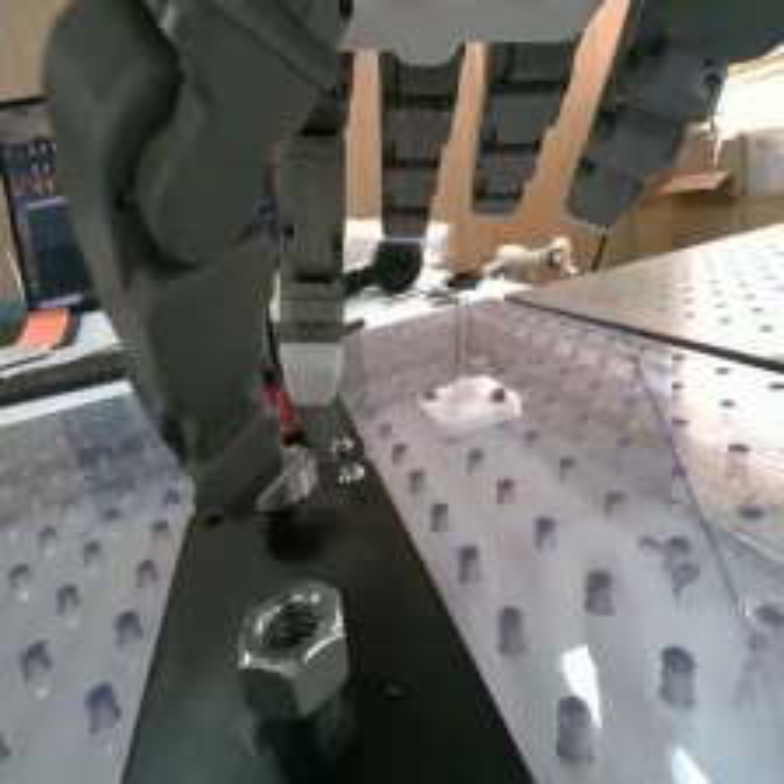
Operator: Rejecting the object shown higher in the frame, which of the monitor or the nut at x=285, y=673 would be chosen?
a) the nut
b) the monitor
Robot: a
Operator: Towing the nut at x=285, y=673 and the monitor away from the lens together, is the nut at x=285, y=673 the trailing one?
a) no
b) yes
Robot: b
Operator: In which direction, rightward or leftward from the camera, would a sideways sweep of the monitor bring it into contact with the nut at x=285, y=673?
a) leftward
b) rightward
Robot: b
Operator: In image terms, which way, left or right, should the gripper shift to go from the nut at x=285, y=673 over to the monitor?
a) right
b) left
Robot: b
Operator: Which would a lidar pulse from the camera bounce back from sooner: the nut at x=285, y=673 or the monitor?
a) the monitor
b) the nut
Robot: b
